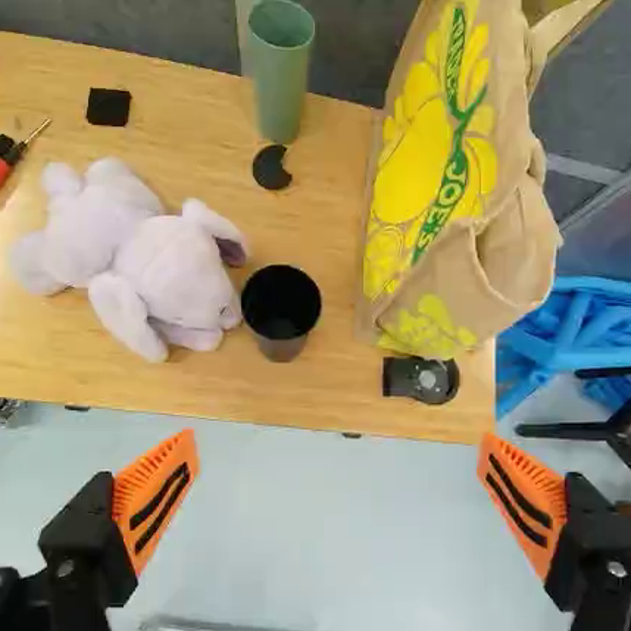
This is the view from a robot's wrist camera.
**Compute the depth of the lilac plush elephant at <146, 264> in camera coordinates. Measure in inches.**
14.3

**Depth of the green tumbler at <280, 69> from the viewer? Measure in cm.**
47.1

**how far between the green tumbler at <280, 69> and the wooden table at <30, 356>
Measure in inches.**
20.5

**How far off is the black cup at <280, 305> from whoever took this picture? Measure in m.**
0.487

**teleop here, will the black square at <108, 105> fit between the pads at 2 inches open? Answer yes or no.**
No

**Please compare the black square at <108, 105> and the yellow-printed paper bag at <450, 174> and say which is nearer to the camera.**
yellow-printed paper bag

